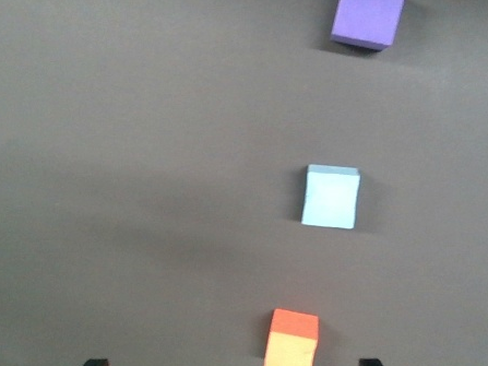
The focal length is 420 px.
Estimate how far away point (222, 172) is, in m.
0.550
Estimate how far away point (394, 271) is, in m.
0.557
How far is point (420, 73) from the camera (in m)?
0.483
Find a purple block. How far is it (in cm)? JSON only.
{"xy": [371, 3], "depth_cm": 42.0}
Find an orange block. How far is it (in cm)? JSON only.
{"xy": [293, 338], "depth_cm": 54.3}
